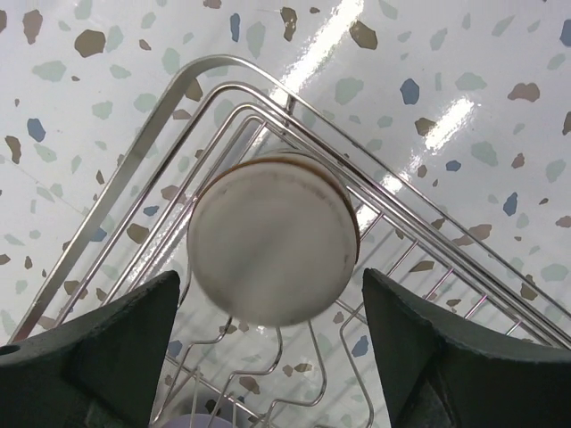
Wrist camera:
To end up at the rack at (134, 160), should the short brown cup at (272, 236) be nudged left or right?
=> Left.
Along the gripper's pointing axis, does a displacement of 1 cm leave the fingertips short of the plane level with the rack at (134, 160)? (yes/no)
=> Yes.
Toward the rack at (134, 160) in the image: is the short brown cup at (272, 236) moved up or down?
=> Up.
